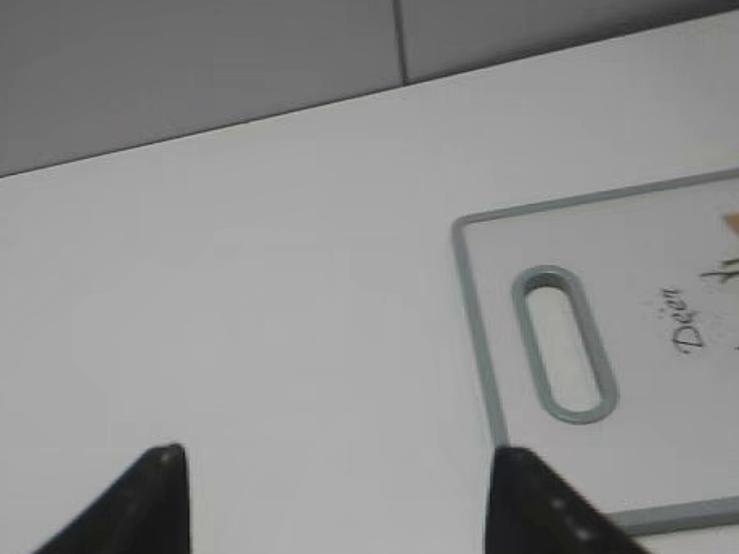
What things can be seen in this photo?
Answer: A white tabletop, a white board with a grey rim and a handle slot, a grey panelled surface behind, and two dark gripper fingers.
Estimate the camera's range to point x=26, y=362. Measure in cm.
Answer: 51.9 cm
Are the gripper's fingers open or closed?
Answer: The gripper's fingers are open, with a wide gap between them.
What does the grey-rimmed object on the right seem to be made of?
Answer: Probably plastic
Looking at this photo, is point x=66, y=415 or point x=728, y=452 farther from where the picture was taken?
Answer: point x=66, y=415
How far into the scene is the board @ x=638, y=418, counting from the camera, in cm?
Answer: 41.4 cm
Which of point x=575, y=442 and point x=187, y=79 is at the front, depth-wise?
Answer: point x=575, y=442
